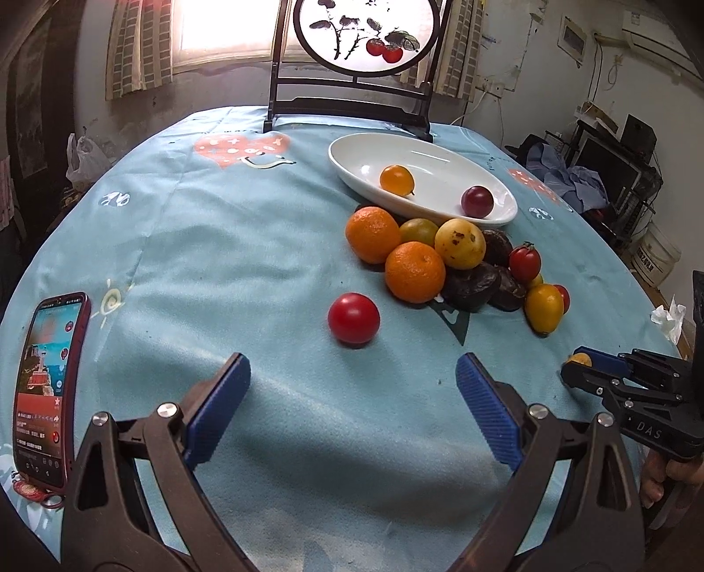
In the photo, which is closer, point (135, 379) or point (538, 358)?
point (135, 379)

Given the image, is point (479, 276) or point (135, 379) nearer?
point (135, 379)

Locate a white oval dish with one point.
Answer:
(502, 211)

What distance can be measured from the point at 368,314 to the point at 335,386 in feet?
0.150

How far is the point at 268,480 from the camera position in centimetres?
9.7

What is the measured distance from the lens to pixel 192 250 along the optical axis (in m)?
0.198

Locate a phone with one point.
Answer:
[45, 387]

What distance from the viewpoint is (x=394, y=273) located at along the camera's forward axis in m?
0.182

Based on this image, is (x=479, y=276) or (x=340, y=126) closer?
(x=479, y=276)

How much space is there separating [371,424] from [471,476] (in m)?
0.059

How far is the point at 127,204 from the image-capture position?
22.2cm

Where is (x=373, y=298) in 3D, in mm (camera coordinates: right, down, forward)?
(15, 14, 193)

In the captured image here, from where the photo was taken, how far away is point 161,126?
34.19 inches

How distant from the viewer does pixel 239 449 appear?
0.104m

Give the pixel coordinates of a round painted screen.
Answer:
(361, 39)

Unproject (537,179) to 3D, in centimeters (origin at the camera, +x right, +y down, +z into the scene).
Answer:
(45.6, -24.4, 51.8)

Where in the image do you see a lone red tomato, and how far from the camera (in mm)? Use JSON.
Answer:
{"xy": [354, 317], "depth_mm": 153}

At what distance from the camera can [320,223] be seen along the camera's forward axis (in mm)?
250

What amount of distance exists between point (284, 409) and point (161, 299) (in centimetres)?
12.4

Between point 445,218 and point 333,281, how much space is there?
0.391ft

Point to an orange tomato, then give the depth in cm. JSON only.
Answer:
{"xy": [397, 179], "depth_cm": 28.0}

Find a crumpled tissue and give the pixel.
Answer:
(669, 318)

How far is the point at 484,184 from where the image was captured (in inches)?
14.36
